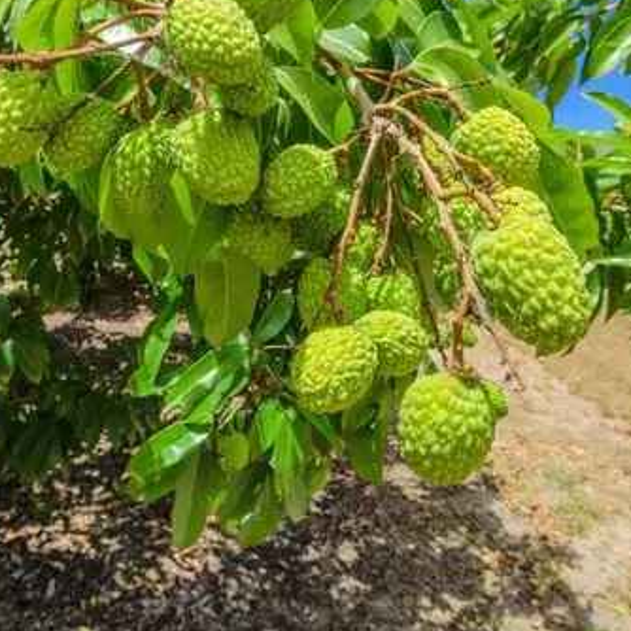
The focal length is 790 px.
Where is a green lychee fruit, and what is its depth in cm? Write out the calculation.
Location: (533, 284)
Endpoints: (501, 223), (569, 346)
Span in the image = sqrt((569 - 501)**2 + (346 - 223)**2) = 141 px
Real span ~ 3.7 cm
Distance = focal length * real span / span in the image = 790 * 3.7 / 141 = 20.7 cm
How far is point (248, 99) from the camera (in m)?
0.224
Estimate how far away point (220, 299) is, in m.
0.275
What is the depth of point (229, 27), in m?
0.201
